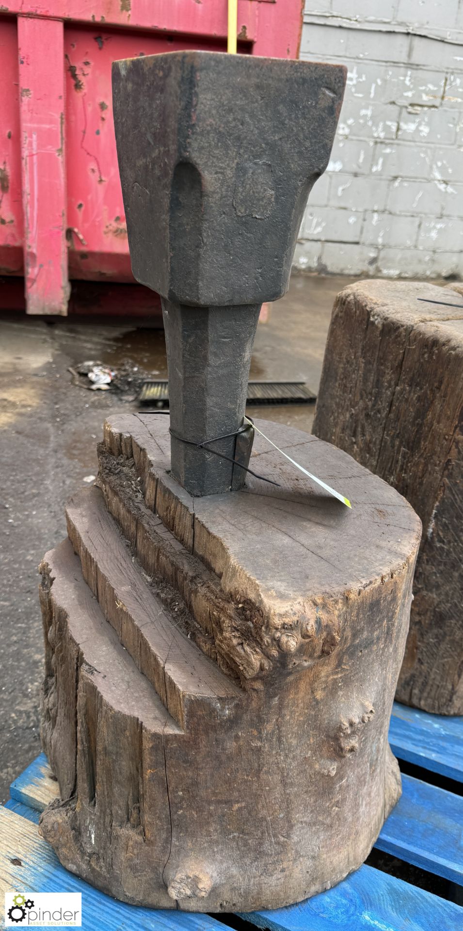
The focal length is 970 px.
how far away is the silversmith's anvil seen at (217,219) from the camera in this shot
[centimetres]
99.5 centimetres.
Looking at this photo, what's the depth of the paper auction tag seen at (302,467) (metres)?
1.218 metres.
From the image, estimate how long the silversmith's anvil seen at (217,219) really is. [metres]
0.459 metres.
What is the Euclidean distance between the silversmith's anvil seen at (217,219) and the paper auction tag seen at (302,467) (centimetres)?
35.5 centimetres.
